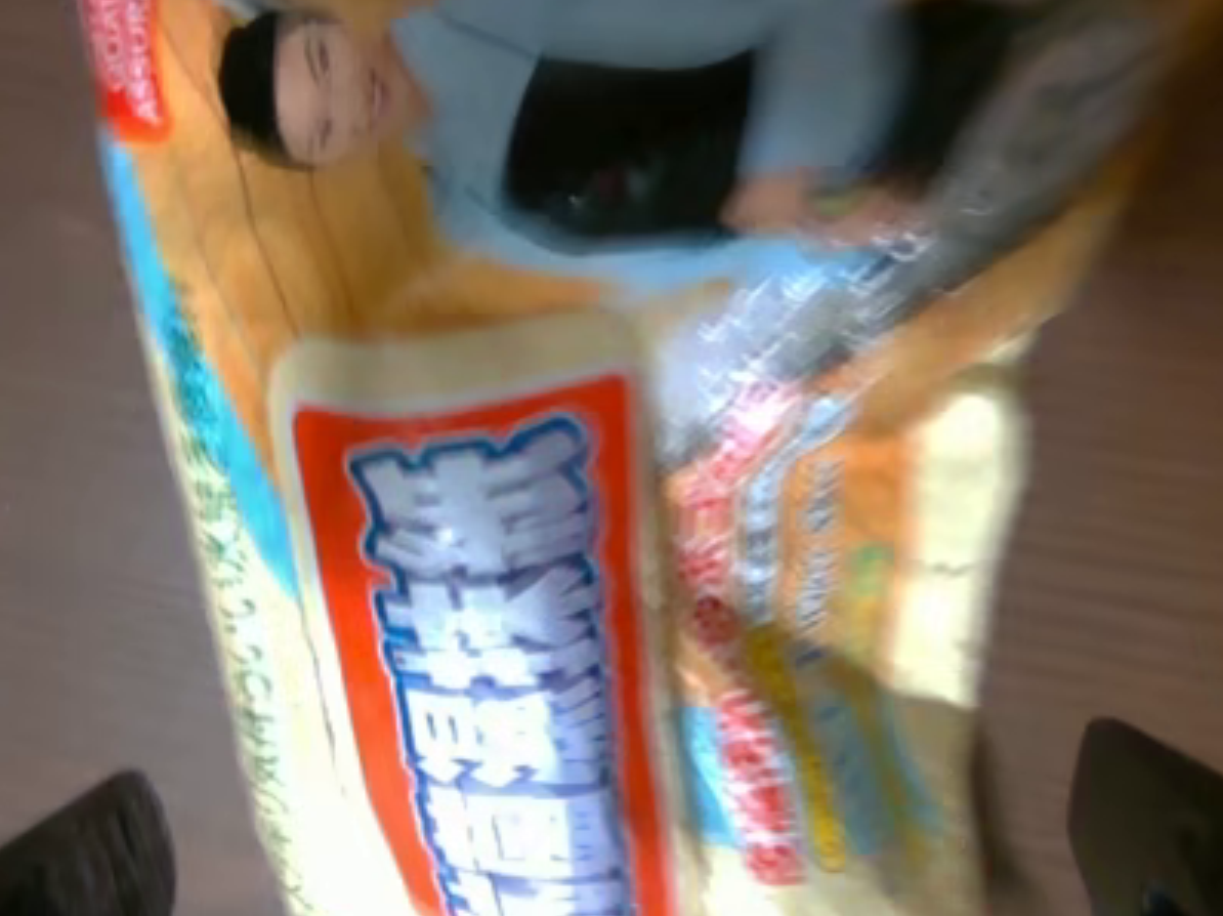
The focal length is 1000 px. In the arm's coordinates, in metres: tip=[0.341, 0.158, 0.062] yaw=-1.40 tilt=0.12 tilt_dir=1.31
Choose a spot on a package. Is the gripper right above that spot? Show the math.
Package: at (594, 517)
Spot straight below the gripper: (618, 654)
Gap right in the picture ≈ -0.004 m
Gap up in the picture ≈ 0.019 m
Picture right, in the arm's axes = (cos(yaw), sin(yaw)) = (cos(-1.40), sin(-1.40)) = (0.170, -0.985)
Picture up, in the arm's axes = (-sin(yaw), cos(yaw)) = (0.985, 0.170)
Move = gap right * picture right + gap up * picture up = -0.004 * (0.170, -0.985) + 0.019 * (0.985, 0.170) = (0.018, 0.007) m
Target = tip + move = (0.341, 0.158) + (0.018, 0.007) = (0.359, 0.165) m
Distance to move = sqrt(0.018^2 + 0.007^2) = 0.019 m
Lined up (within 0.02 m)? 0.019 < 0.02, so yes
